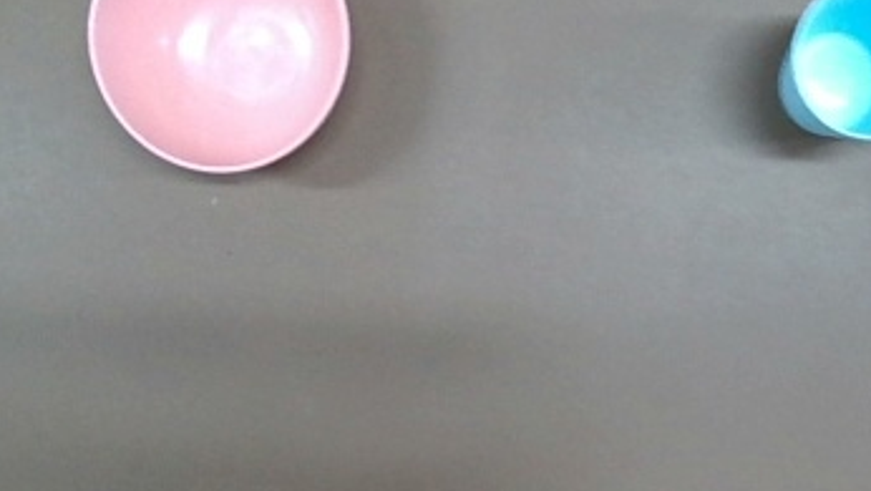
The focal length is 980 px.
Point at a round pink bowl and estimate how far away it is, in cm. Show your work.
Position in the image: (217, 36)
Opposite edges: (89, 36), (348, 36)
Size in the image = 348 - 89 = 259 px
Real size ~ 13.1 cm
Distance = focal length * real size / size in the image = 980 * 13.1 / 259 = 49.6 cm
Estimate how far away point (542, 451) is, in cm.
56.8
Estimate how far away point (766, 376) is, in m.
0.556
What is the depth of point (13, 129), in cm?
55.7
